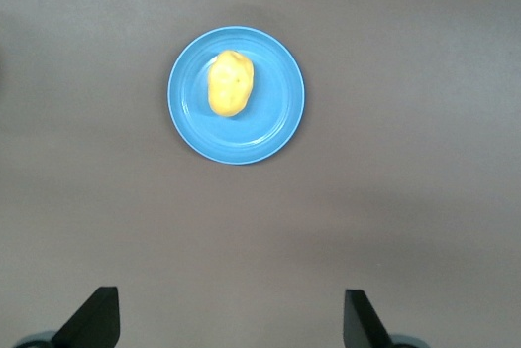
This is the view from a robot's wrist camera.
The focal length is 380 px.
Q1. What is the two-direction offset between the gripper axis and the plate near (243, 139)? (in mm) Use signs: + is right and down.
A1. -11, -39

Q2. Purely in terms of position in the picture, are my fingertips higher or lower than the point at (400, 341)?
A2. higher

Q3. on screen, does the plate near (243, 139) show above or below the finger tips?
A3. above

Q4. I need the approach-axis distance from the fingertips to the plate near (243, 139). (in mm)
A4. 437

